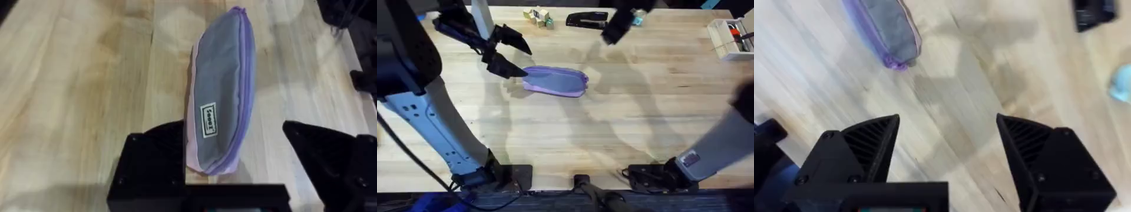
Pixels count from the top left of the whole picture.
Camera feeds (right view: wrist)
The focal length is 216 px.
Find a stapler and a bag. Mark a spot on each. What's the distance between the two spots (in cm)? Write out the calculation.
Stapler: at (1092, 12), depth ≈ 32.9 cm
Bag: at (889, 29), depth ≈ 30.1 cm
Difference across the image ≈ 30.5 cm
Depth difference = 32.9 - 30.1 = 2.8 cm
Straight-line distance = √(difference across the image² + depth difference²) = √(30.5² + 2.8²) = 30.6 cm
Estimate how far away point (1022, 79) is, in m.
0.412
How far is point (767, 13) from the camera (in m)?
0.369
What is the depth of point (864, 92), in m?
0.419
